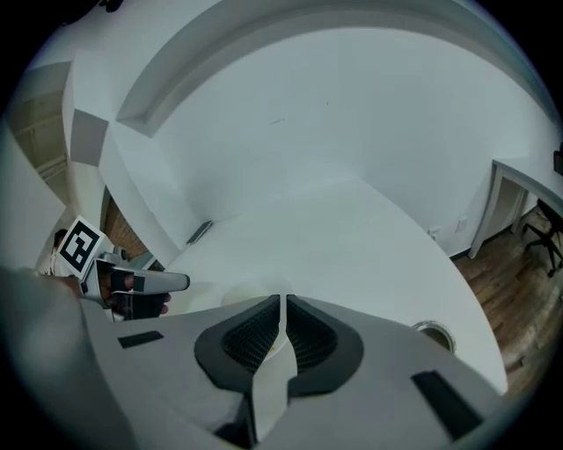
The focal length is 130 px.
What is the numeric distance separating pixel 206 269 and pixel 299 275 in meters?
0.27

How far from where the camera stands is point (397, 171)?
387 mm

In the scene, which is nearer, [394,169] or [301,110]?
[301,110]

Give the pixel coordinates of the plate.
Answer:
(235, 295)

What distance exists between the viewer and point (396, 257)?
163 mm

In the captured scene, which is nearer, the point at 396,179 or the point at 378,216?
the point at 378,216

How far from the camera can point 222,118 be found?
37.8 cm

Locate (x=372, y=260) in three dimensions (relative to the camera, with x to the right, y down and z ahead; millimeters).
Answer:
(139, 51, 179)

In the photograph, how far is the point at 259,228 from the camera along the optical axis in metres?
0.41

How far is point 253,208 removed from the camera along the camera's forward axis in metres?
0.58

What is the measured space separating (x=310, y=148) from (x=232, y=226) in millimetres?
411

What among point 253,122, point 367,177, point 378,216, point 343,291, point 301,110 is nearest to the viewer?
point 343,291

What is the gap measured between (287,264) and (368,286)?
0.469 feet

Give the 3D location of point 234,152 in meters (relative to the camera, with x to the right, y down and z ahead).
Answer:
(-0.183, -0.288, 0.450)

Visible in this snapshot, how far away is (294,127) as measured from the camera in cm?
37.7

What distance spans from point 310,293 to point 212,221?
647 millimetres

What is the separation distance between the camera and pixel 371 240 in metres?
0.21

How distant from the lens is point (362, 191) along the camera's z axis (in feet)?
1.18
